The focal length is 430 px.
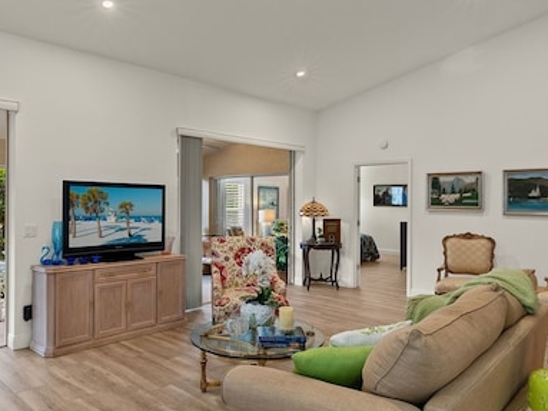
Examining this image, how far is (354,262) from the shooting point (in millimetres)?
7235

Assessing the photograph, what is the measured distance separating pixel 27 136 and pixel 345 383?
12.1 feet

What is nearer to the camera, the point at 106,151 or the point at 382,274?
the point at 106,151

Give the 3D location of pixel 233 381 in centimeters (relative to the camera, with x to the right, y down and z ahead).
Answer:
(-17, 74, 182)

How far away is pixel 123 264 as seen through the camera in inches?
169

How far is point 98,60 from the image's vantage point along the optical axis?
4.54 meters

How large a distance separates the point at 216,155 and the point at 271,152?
4.93 feet

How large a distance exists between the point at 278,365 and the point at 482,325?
7.18 ft

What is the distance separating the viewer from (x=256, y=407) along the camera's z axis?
1744 mm

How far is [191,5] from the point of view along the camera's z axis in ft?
12.7

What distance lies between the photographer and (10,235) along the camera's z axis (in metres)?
3.96

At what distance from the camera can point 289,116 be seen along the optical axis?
279 inches

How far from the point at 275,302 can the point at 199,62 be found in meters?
2.97

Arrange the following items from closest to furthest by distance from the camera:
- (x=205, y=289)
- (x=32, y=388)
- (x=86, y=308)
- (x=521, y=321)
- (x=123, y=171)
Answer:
(x=521, y=321)
(x=32, y=388)
(x=86, y=308)
(x=123, y=171)
(x=205, y=289)

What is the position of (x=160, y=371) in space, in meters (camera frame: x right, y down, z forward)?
(-0.93, 1.36, 3.51)

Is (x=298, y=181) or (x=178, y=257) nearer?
(x=178, y=257)

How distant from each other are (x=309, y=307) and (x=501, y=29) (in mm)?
4261

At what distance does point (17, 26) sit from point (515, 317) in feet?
14.5

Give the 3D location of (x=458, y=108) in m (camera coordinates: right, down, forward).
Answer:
(2.50, -1.33, 6.07)

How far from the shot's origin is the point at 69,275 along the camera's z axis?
386cm

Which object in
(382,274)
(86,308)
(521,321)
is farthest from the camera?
(382,274)

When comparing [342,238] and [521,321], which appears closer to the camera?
[521,321]

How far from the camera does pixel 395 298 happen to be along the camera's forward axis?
6.46 metres
